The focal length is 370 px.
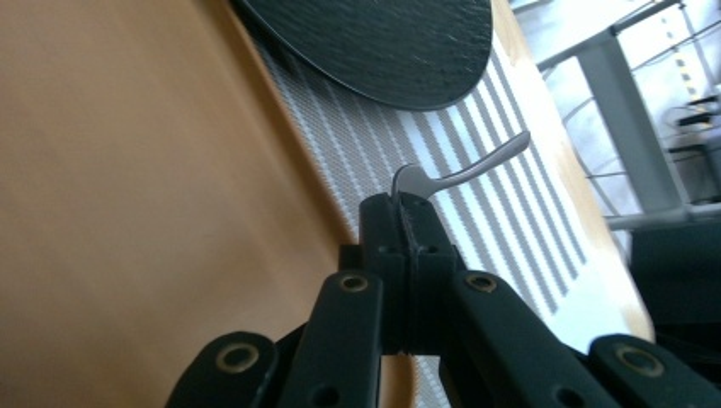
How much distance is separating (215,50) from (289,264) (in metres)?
0.094

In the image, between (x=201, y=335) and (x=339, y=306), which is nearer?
(x=339, y=306)

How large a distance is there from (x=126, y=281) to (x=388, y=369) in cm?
11.4

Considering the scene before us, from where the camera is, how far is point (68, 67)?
0.400ft

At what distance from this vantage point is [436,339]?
82 millimetres

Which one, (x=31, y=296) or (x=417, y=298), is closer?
(x=417, y=298)

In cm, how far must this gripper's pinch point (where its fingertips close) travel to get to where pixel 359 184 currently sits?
7.5

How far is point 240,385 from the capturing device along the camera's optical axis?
0.169 feet

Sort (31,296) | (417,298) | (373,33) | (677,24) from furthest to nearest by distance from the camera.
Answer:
1. (677,24)
2. (373,33)
3. (31,296)
4. (417,298)

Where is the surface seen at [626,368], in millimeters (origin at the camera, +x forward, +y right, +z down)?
(54, 39, 24)

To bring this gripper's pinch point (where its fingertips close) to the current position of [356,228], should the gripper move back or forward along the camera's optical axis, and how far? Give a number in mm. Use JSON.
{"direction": "forward", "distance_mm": 66}

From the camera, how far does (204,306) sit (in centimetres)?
13.1

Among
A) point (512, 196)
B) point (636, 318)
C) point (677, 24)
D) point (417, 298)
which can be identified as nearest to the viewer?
point (417, 298)

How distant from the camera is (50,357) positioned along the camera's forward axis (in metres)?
0.106

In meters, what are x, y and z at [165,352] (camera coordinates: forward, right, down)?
(0.122, -0.064, 0.050)

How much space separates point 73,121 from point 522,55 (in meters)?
0.323

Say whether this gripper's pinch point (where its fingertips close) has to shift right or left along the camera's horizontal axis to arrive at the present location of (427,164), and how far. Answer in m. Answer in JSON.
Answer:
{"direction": "right", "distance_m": 0.031}

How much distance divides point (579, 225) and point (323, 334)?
0.332 meters

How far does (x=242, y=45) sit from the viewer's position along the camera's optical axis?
0.149 metres

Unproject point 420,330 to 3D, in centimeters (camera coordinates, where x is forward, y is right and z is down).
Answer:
(8.2, 1.4, 2.8)

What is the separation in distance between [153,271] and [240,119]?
0.067 metres

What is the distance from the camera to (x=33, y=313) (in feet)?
0.345

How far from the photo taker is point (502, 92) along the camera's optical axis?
28.3 cm

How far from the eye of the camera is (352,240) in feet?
0.531

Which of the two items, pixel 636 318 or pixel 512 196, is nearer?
pixel 512 196

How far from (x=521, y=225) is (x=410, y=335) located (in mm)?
211

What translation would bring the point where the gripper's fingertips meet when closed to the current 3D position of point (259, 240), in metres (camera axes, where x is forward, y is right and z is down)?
(0.035, -0.049, 0.008)
